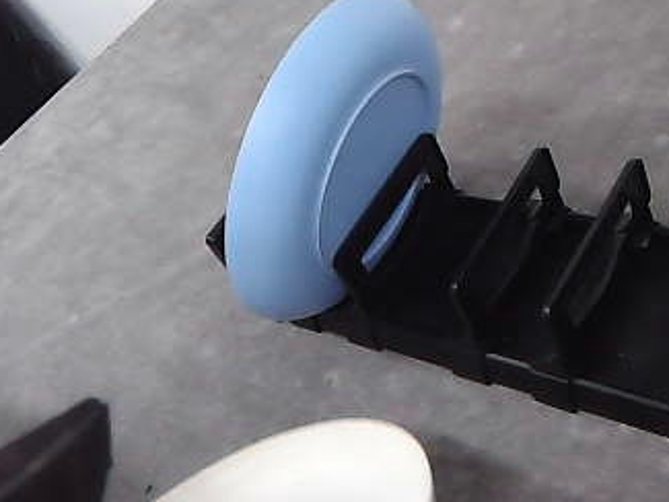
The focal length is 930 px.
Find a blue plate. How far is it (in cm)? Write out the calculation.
Location: (353, 93)
Opposite edges: (243, 302), (409, 3)
Span in the image = √((409 - 243)² + (302 - 3)²) = 342 px
True span ≈ 18.4 cm
Depth = focal length × true span / span in the image = 930 × 18.4 / 342 = 50.0 cm
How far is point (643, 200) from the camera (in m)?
0.493
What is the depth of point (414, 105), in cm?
53.4
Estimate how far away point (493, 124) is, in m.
0.660
